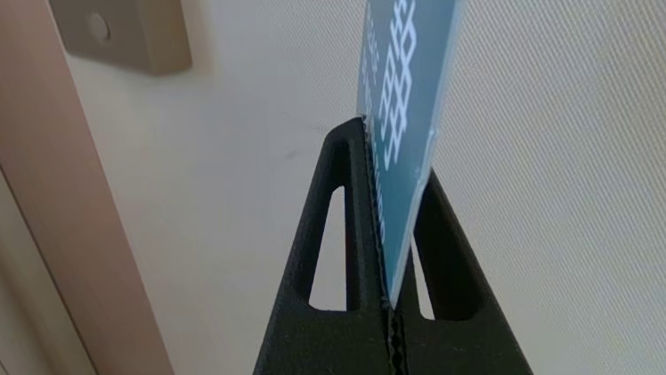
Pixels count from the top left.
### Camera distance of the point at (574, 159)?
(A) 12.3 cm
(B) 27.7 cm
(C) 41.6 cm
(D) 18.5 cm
(D)

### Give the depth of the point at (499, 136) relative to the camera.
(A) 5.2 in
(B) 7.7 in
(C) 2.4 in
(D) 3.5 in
(B)

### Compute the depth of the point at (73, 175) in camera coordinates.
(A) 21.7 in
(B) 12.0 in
(A)

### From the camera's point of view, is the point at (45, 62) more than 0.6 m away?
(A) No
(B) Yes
(A)

